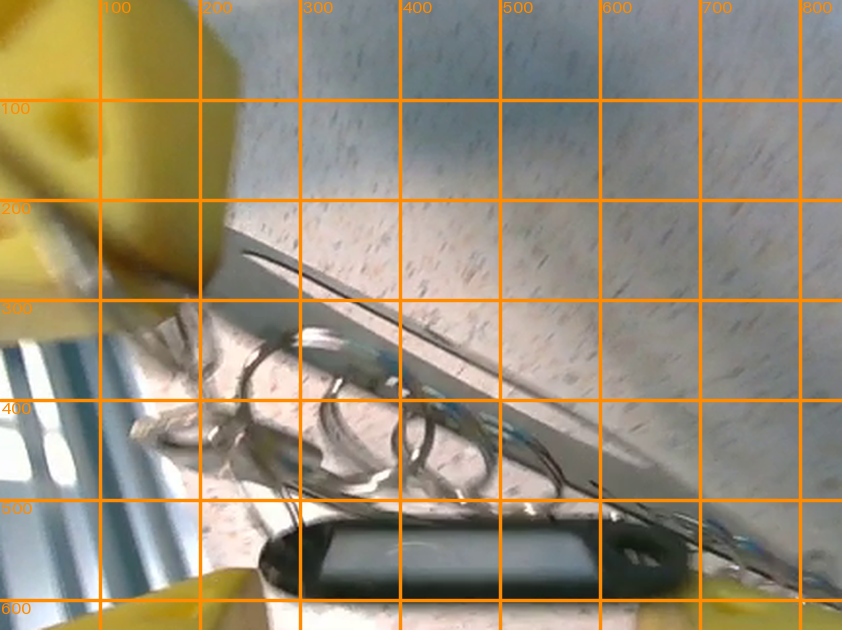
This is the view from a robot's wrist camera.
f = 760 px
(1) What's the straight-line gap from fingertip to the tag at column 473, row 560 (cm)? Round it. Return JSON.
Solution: {"value_cm": 2}
